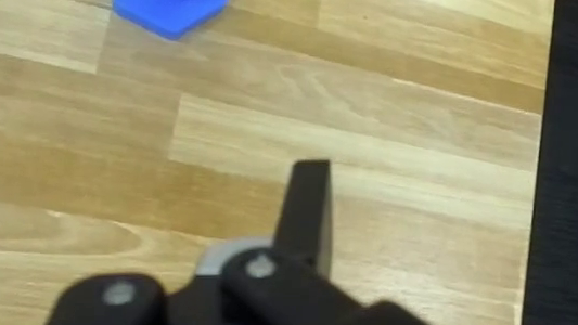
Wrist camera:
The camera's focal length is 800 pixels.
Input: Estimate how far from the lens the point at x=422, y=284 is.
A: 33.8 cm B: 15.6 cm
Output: A: 33.8 cm
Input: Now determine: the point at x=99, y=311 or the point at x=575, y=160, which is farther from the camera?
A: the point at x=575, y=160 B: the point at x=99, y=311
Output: A: the point at x=575, y=160
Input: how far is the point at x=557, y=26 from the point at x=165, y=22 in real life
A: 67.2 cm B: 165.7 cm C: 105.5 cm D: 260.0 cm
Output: C: 105.5 cm
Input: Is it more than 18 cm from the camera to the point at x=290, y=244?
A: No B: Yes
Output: A: No
